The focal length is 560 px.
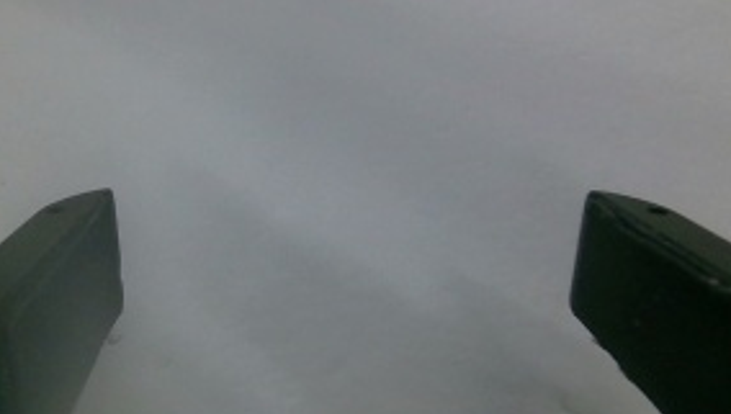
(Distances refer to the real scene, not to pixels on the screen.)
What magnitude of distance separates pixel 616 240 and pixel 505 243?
4.8 centimetres

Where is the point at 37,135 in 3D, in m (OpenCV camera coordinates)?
(-0.087, -0.019, 0.138)

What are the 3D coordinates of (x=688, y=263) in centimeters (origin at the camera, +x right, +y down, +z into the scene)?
(4.1, 0.7, 7.7)

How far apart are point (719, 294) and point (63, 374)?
0.08 meters

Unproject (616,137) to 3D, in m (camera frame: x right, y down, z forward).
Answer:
(0.063, -0.018, 0.151)

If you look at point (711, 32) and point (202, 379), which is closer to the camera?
point (202, 379)

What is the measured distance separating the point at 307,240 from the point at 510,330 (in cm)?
4.9

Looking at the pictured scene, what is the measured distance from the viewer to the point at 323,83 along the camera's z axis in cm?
15.0

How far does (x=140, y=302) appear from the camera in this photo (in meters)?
0.12

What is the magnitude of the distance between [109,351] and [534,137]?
4.53 inches

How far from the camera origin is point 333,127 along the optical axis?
14.5cm

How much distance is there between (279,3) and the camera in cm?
15.9

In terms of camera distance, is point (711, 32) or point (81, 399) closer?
point (81, 399)

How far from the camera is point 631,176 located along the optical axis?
0.15 m

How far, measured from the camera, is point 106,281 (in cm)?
9.1

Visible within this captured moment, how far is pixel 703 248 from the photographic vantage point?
0.261 ft

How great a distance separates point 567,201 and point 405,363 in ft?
0.18

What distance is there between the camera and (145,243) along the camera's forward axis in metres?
0.13

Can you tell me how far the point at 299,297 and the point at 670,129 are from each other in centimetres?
10.4

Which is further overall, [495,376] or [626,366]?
[495,376]

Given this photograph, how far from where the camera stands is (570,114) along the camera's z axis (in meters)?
0.15
